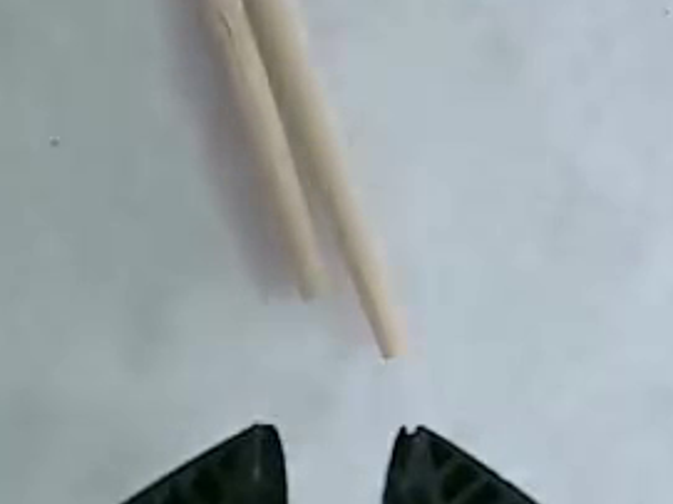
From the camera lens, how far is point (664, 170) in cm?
17.6

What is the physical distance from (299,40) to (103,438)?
6.3cm

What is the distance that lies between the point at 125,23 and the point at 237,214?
0.031 metres

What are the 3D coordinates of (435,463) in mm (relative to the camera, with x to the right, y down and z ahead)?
(11, 24, 125)

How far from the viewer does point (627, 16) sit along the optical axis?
17.4 centimetres

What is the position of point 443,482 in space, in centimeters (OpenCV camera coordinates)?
(1.2, 2.5, 12.0)

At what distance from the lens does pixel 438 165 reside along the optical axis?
16.9 cm

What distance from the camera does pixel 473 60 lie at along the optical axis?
169 millimetres

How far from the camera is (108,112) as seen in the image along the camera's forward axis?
0.161 meters

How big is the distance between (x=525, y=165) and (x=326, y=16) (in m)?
0.037

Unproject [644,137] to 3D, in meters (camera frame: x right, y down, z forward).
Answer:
(0.048, -0.018, 0.175)

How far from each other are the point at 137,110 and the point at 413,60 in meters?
0.041

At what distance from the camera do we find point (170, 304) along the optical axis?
0.528 feet

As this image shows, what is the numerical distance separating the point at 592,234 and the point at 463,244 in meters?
0.021

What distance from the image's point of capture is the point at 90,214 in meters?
0.159

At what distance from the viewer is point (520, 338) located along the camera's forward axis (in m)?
0.168

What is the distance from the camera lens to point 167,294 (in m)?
0.161

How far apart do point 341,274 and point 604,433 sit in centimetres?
4.8
